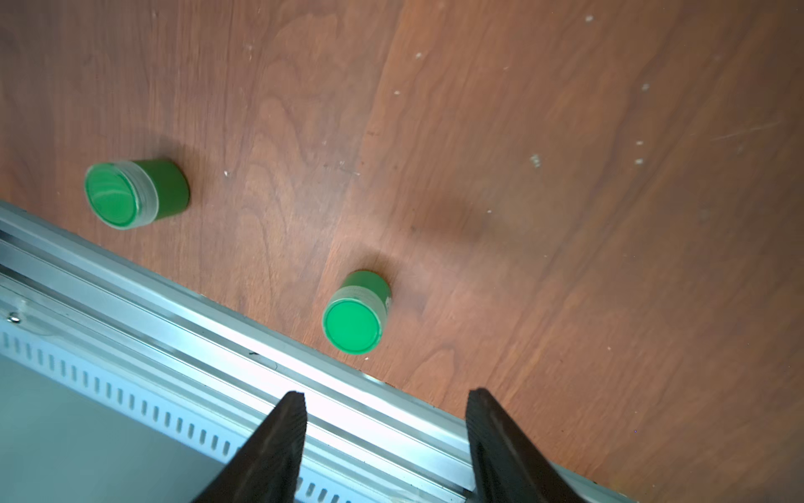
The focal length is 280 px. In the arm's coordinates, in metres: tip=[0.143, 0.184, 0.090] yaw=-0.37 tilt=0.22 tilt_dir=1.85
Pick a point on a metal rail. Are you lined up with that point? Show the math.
Metal rail: at (174, 304)
Where the gripper would land: (410, 296)
Gap right in the picture ≈ -0.168 m
Gap up in the picture ≈ -0.019 m
Picture right, in the arm's axes = (cos(yaw), sin(yaw)) = (cos(-0.37), sin(-0.37)) = (0.932, -0.362)
Picture up, in the arm's axes = (-sin(yaw), cos(yaw)) = (0.362, 0.932)
Move = gap right * picture right + gap up * picture up = -0.168 * (0.932, -0.362) + (-0.019) * (0.362, 0.932) = (-0.163, 0.043) m
Target = tip + move = (0.143, 0.184) + (-0.163, 0.043) = (-0.020, 0.227) m
Distance to move = sqrt((-0.163)^2 + 0.043^2) = 0.169 m
Lined up (within 0.02 m)? 0.169 >= 0.02, so no
